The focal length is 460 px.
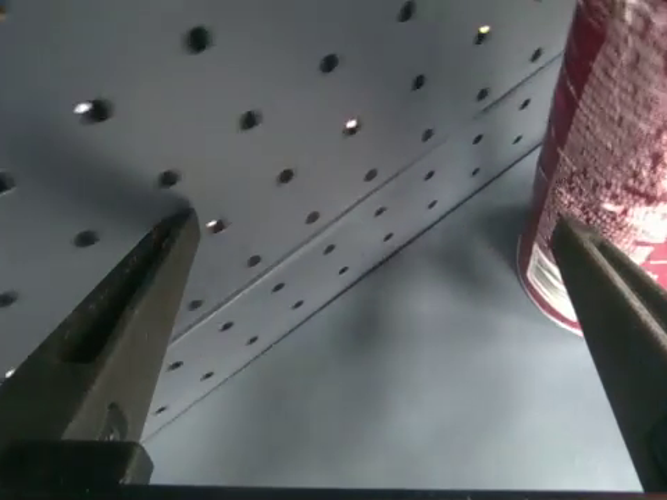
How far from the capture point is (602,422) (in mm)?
169

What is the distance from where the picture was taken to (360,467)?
0.18m

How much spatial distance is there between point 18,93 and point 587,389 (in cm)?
20.0

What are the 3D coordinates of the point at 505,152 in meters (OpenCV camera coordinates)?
(0.077, -0.044, 0.203)

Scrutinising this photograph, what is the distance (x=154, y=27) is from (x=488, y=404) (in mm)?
168

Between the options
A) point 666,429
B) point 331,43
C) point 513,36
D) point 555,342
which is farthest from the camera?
point 555,342

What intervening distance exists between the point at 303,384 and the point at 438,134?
0.12 metres

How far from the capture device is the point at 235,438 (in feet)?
0.64

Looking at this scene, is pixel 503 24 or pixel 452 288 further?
pixel 452 288

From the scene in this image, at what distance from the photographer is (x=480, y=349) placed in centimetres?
18.8

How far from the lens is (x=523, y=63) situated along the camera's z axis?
0.16 metres

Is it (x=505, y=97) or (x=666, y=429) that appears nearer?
(x=666, y=429)

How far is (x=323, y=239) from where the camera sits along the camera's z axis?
6.71 inches

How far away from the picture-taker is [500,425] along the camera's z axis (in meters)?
0.17

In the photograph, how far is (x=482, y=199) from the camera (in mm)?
216

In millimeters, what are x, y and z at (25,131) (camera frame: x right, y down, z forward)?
(-58, -22, 86)

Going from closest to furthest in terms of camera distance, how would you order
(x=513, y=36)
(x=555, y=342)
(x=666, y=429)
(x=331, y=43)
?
(x=666, y=429) → (x=331, y=43) → (x=513, y=36) → (x=555, y=342)

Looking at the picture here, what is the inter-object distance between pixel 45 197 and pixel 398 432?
14.8 centimetres

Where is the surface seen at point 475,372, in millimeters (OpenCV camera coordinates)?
(58, 50, 184)

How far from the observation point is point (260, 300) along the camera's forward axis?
0.578 ft

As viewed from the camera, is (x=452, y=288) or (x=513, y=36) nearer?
(x=513, y=36)

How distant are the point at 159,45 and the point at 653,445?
12.1 cm

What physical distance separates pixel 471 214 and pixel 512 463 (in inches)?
4.23
